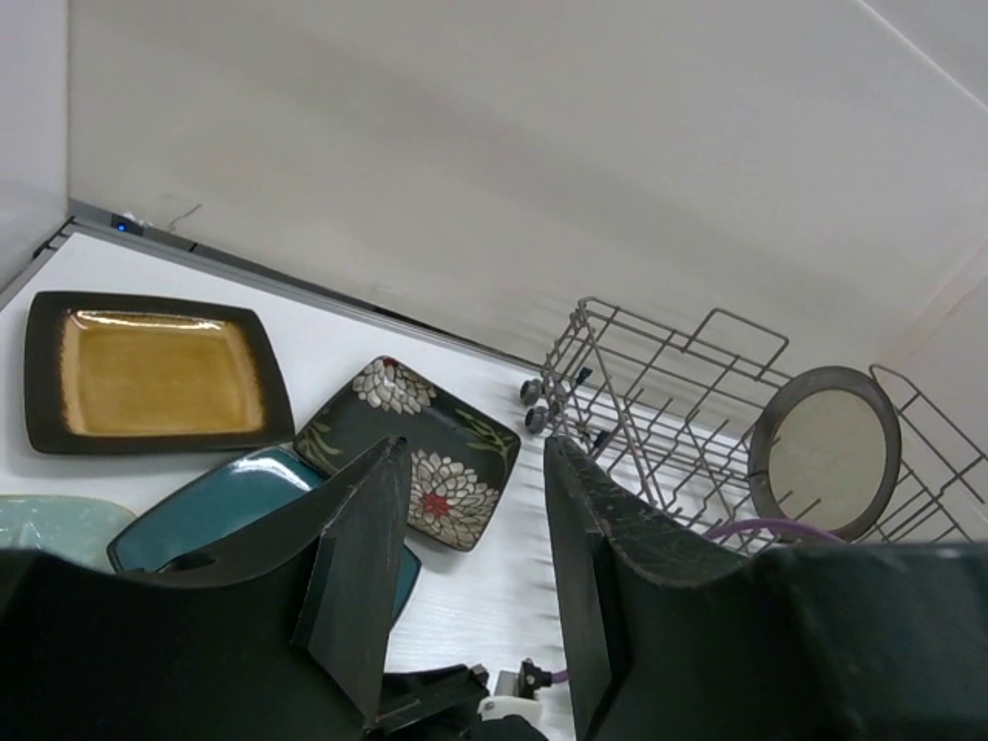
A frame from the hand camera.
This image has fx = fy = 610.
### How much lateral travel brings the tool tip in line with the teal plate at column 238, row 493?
For the teal plate at column 238, row 493: 19.3 cm to the left.

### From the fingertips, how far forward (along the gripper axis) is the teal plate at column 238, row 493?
14.2 cm.

